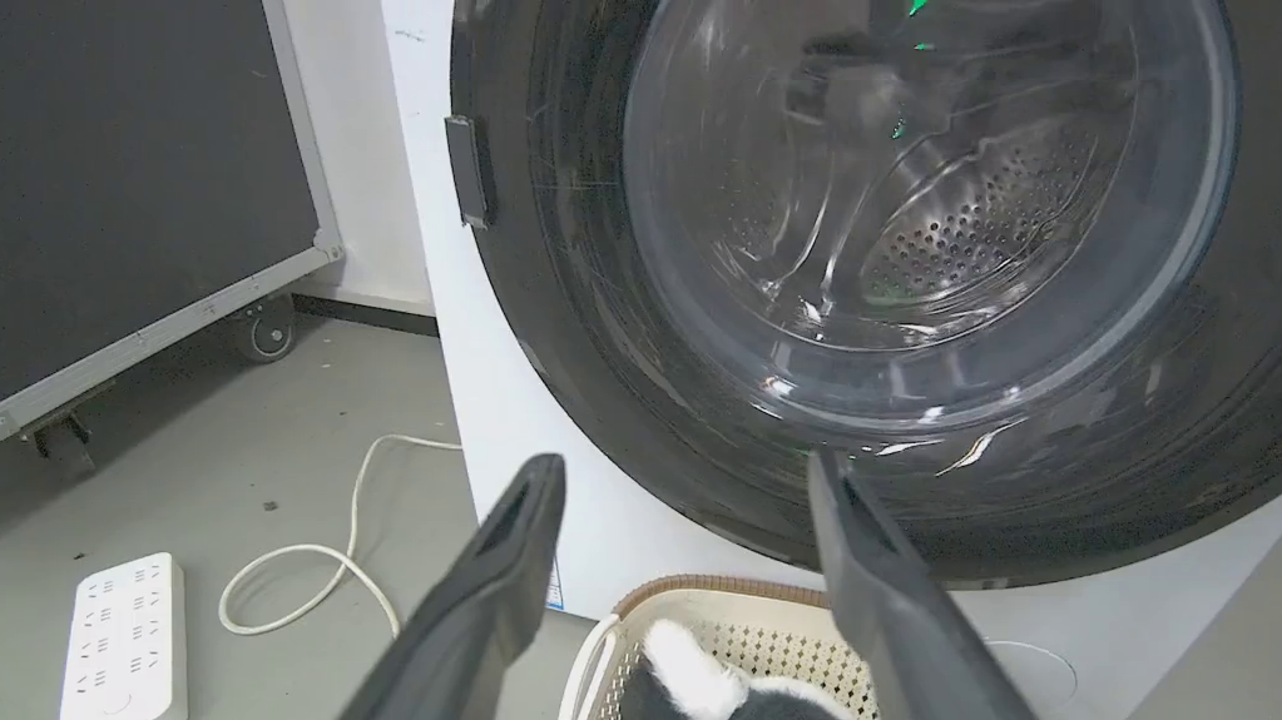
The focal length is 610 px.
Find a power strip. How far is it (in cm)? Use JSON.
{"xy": [125, 705], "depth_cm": 53.6}
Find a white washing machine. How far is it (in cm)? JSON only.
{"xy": [1050, 248], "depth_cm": 35.9}
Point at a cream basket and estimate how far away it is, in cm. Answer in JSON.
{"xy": [761, 621], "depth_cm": 52.9}
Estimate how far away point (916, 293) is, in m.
0.400
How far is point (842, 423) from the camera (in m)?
0.416
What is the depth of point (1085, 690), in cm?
50.7
